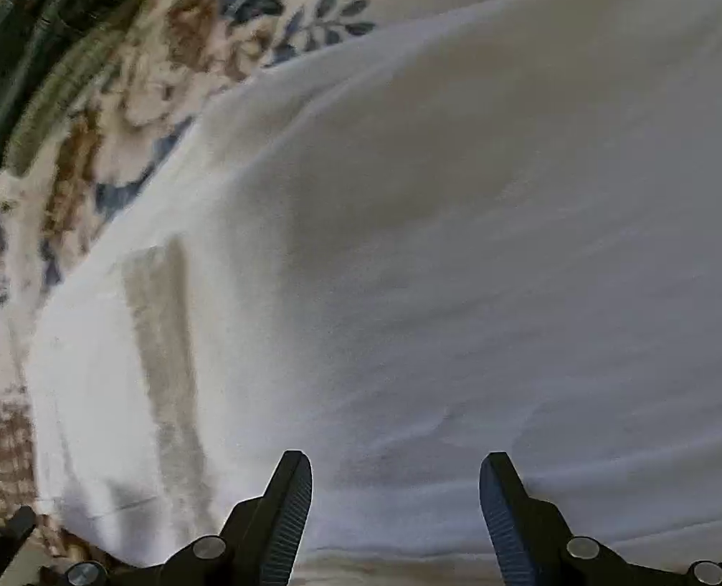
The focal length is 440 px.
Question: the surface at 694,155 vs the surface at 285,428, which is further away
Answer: The surface at 285,428

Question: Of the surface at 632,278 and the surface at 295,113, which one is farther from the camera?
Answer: The surface at 295,113

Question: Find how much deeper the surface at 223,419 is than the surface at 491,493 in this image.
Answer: 112 millimeters

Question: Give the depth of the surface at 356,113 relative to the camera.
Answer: 183 millimeters

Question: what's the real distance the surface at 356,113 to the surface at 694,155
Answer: 137 millimeters

